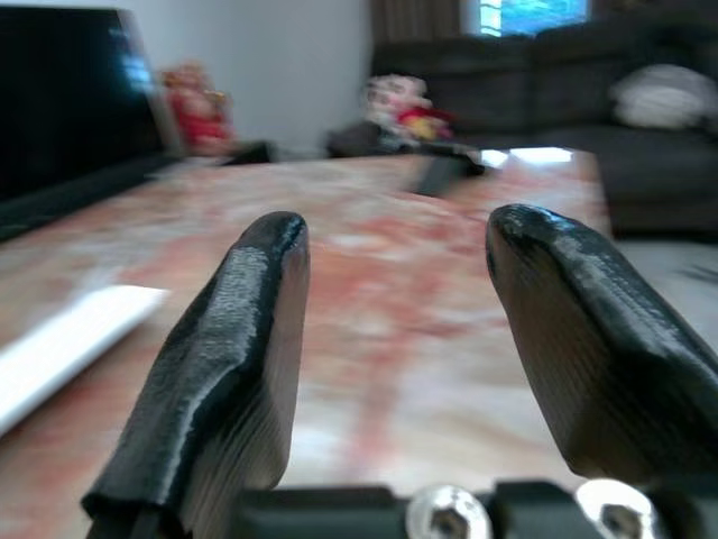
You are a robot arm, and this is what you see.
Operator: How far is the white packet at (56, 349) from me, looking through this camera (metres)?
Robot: Approximately 0.33 m
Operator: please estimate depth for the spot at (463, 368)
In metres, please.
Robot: Approximately 0.29 m
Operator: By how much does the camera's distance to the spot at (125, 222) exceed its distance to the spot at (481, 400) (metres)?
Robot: Approximately 0.52 m
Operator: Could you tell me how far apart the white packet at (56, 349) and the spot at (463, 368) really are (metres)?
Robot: Approximately 0.29 m
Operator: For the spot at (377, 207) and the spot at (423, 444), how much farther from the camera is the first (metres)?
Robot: Approximately 0.36 m
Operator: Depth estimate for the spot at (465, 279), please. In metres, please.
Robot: Approximately 0.40 m
